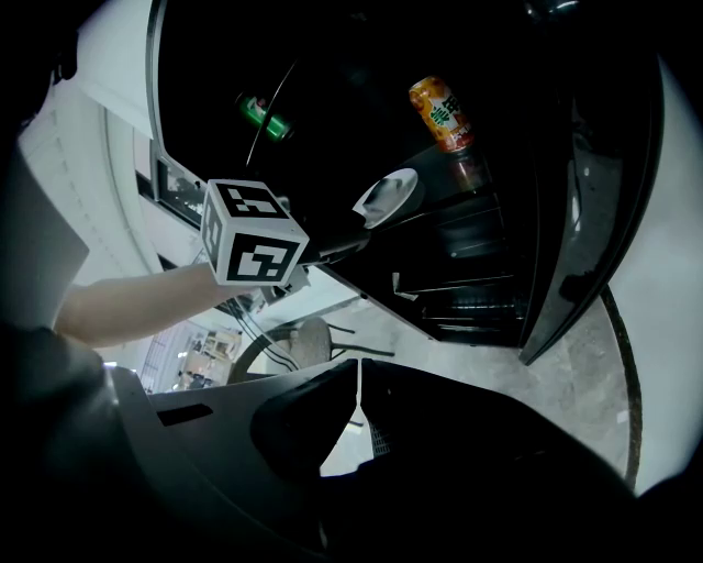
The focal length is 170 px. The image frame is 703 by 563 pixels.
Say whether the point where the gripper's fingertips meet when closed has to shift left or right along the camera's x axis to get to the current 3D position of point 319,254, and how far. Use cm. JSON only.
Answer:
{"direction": "left", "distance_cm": 3.3}

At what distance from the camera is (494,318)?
505 millimetres

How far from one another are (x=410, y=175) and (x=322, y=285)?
1041 millimetres

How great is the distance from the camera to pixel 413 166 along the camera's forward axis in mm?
311

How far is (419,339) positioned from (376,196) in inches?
28.63

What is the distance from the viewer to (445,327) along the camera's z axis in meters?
0.636

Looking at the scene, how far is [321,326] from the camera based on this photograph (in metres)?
0.759

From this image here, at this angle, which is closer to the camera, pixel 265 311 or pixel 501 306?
pixel 501 306

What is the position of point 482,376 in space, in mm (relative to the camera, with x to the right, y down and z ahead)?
(476, 370, 501)

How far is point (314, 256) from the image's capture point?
0.515ft

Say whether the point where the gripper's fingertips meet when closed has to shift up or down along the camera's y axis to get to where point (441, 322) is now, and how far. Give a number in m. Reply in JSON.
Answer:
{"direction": "down", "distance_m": 0.114}

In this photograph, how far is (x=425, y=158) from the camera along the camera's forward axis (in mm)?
288

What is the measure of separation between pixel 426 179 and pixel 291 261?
0.351 m

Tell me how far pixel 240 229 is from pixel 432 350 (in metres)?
0.818

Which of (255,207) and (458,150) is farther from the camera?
(458,150)

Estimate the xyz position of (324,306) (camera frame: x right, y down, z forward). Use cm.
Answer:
(-30.4, 22.3, 143.0)

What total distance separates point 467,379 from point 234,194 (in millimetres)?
824

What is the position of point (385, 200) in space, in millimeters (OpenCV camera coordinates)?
(41, -127, 247)

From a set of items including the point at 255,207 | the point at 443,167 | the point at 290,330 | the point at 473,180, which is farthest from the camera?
the point at 290,330

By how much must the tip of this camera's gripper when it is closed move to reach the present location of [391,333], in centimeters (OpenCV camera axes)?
(19.3, 25.1, 81.4)

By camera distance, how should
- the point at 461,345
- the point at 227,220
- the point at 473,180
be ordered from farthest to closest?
the point at 461,345
the point at 473,180
the point at 227,220

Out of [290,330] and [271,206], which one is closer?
[271,206]

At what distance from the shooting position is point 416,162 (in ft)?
0.985

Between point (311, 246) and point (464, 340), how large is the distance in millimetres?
693

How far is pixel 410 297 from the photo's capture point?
454 mm

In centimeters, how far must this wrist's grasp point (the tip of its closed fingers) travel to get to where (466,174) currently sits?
30.5

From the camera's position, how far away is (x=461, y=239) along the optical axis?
50.9cm
